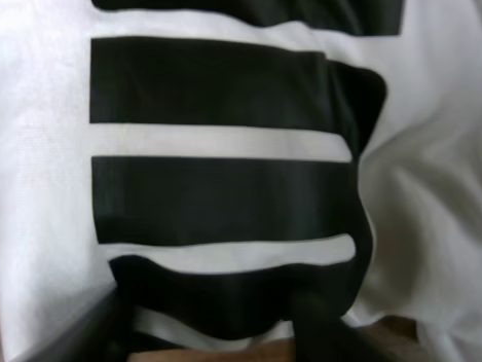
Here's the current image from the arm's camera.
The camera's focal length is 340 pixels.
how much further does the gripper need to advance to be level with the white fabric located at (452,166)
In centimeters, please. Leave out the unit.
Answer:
5.6
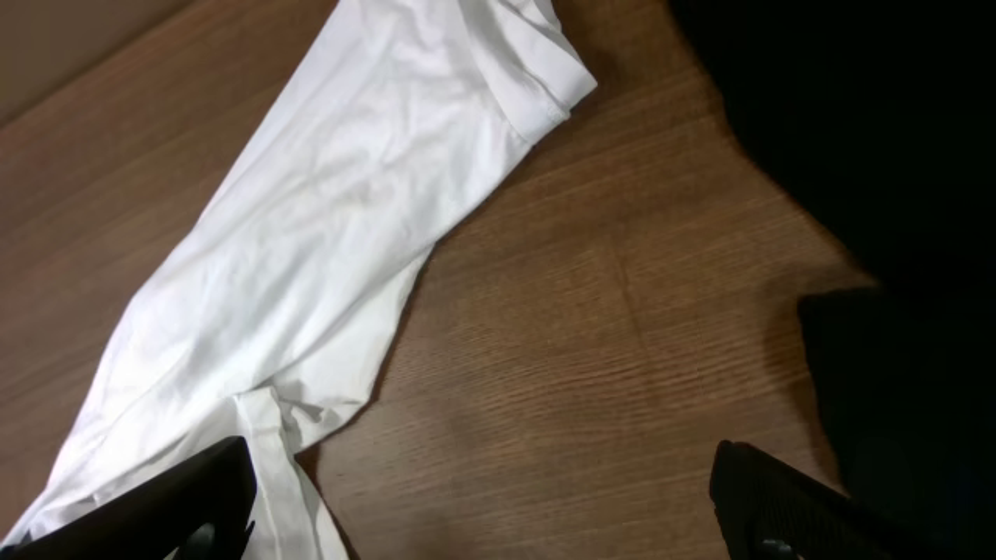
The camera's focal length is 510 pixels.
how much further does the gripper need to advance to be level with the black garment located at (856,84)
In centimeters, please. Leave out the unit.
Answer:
18.7
